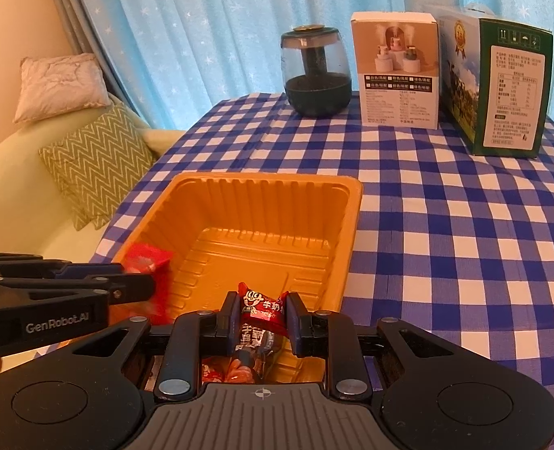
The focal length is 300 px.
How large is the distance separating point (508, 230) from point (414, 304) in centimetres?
15.4

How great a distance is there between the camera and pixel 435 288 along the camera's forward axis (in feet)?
0.818

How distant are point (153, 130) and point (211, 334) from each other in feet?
4.125

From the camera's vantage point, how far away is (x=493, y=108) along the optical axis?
0.312 metres

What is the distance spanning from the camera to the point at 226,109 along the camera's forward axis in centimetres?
66.4

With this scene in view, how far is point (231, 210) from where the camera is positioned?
1.117ft

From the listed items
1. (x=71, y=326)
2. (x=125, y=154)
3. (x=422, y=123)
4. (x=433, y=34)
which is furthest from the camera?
(x=125, y=154)

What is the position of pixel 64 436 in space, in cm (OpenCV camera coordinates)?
(-3.7, 3.8, 3.4)

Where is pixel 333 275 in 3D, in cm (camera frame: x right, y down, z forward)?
(4.0, 3.6, 21.2)

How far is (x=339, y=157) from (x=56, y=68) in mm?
1315

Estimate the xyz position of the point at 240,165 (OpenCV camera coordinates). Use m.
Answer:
(-0.055, -0.091, 0.454)

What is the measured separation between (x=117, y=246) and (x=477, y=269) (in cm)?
43.5

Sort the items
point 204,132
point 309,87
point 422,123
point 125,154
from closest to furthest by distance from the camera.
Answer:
point 422,123, point 309,87, point 204,132, point 125,154

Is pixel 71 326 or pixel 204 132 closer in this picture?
pixel 71 326

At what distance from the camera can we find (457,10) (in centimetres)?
31.9

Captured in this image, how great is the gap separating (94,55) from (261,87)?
34.35 inches

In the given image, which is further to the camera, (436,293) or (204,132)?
(204,132)

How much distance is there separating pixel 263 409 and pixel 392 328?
49 mm

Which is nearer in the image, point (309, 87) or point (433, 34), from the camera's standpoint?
point (433, 34)

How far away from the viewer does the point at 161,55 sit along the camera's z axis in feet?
3.255

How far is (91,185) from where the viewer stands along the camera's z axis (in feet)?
3.203

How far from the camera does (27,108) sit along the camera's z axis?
836 mm

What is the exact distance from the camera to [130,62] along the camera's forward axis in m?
1.065
